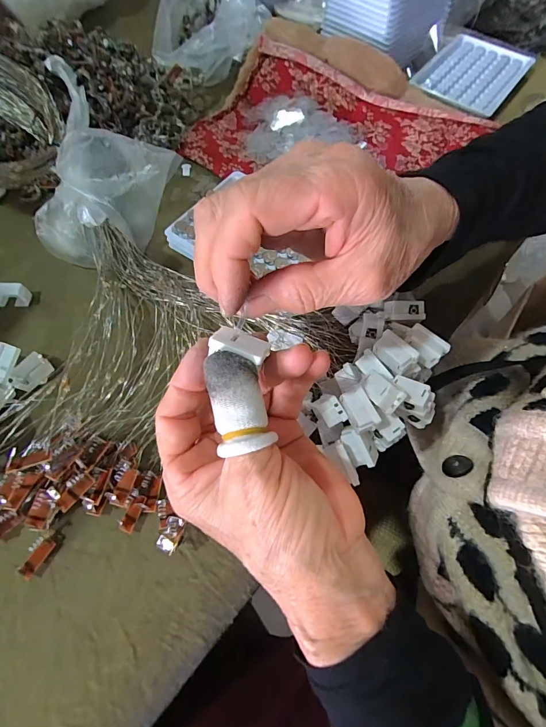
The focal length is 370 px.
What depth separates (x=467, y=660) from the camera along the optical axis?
0.795 ft

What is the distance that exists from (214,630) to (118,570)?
66 millimetres

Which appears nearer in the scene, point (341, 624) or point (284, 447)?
point (341, 624)

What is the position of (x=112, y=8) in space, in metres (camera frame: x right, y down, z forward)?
(-0.221, -0.491, 0.507)

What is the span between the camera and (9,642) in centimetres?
20.4

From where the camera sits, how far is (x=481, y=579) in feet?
0.767

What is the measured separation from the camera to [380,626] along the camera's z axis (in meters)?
0.162

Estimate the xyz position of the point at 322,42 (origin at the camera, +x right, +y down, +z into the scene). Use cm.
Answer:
(5.1, -33.2, 37.9)

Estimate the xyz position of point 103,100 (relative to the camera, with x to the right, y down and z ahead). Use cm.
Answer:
(-16.4, -25.4, 35.5)

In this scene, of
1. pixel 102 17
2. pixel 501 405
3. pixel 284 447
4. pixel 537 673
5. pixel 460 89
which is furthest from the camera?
pixel 102 17

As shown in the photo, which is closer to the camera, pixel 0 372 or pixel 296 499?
pixel 296 499

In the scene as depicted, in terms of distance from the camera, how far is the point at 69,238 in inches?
11.90

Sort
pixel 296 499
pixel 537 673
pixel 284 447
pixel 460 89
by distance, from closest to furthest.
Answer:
pixel 296 499
pixel 284 447
pixel 537 673
pixel 460 89

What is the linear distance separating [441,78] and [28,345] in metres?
0.514

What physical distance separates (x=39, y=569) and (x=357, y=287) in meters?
0.241

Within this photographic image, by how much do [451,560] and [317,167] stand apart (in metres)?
0.253

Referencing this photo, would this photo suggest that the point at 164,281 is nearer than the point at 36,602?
No

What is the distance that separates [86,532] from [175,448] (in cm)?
10.6

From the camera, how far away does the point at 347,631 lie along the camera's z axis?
0.516ft

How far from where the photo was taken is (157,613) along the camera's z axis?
21.0 cm

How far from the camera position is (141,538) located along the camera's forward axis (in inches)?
8.90

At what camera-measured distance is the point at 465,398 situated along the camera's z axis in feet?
0.987
